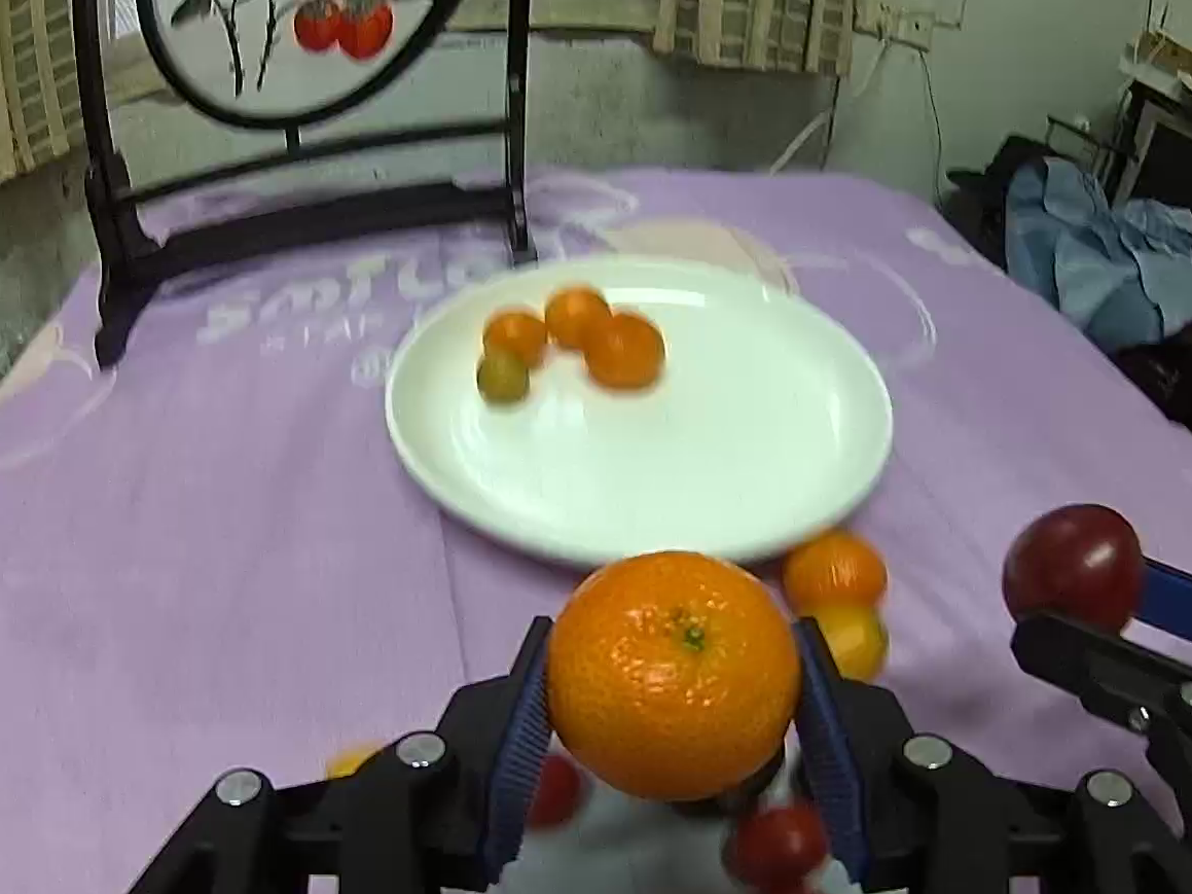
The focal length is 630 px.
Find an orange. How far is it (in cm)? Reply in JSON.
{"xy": [669, 654], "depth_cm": 9.4}
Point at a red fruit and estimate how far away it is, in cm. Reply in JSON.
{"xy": [1080, 562], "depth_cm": 12.5}
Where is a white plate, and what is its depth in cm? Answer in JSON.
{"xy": [765, 427], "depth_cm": 33.5}
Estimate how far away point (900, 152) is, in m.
1.171
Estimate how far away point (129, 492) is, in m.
0.247
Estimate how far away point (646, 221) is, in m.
0.500
